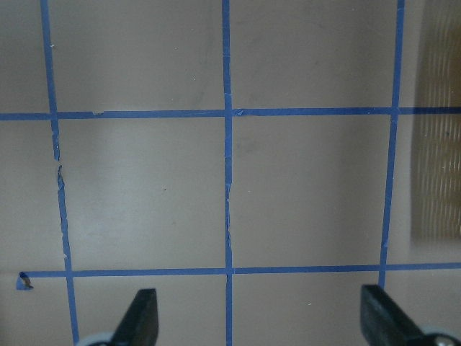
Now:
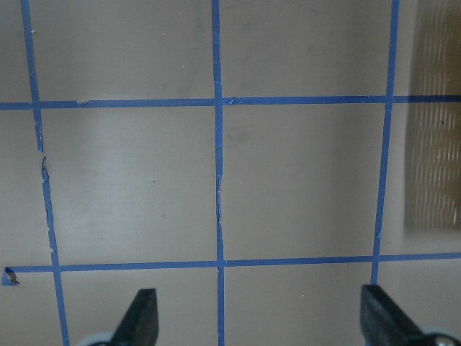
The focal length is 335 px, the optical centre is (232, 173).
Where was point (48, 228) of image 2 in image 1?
[62, 234]
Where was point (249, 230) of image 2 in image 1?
[257, 238]
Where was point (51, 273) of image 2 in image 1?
[64, 278]
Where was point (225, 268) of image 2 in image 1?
[234, 275]
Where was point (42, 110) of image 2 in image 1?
[59, 121]
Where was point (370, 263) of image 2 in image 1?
[377, 272]
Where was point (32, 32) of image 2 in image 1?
[52, 46]
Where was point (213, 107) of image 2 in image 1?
[223, 117]
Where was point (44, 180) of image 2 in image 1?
[59, 188]
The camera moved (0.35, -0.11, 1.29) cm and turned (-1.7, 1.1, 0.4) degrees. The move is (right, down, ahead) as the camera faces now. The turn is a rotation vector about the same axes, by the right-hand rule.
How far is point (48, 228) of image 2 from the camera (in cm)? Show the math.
Match in image 1: (62, 234)
Lens distortion: small
Corrected for the turn = (62, 234) rotated by (1.7, -1.1, -0.4) degrees = (55, 226)
Shift in x = 55 - 48 = 7 px, too small to triangulate
Estimated depth ≈ 48.4 cm
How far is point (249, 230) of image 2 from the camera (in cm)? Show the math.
Match in image 1: (257, 238)
Lens distortion: small
Corrected for the turn = (257, 238) rotated by (1.7, -1.1, -0.4) degrees = (251, 228)
Shift in x = 251 - 249 = 2 px, too small to triangulate
Estimated depth ≈ 49.7 cm
